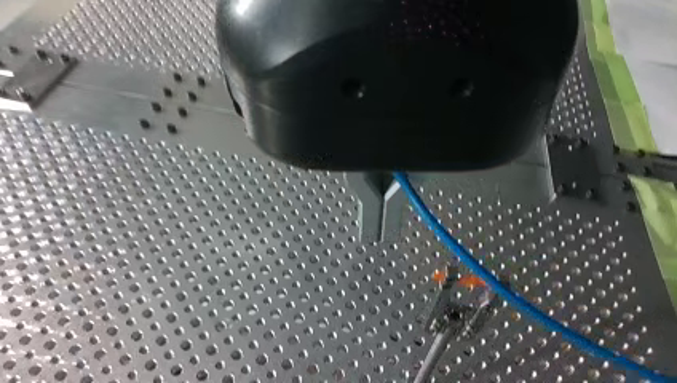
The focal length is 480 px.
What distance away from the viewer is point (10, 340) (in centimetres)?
37.1

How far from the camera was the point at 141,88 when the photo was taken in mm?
577

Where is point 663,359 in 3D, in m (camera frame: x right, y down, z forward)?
(0.263, 0.126, 0.400)

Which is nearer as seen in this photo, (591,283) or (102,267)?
(102,267)

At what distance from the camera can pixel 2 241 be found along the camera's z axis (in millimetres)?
427

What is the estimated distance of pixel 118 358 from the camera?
1.209 feet

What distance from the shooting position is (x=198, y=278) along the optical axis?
0.418 metres

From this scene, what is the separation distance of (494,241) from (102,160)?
40.0 centimetres

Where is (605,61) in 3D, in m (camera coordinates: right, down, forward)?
(0.371, -0.206, 0.691)

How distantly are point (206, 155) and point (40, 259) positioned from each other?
17.9 centimetres

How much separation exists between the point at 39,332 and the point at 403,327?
11.28 inches

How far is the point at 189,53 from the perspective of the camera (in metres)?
0.630

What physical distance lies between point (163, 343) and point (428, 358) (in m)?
0.208

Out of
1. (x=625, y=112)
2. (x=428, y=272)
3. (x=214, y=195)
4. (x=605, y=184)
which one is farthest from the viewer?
(x=625, y=112)

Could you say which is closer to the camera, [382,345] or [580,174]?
[382,345]

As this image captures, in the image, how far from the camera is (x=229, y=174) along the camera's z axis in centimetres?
49.9

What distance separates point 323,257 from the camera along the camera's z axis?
17.38 inches

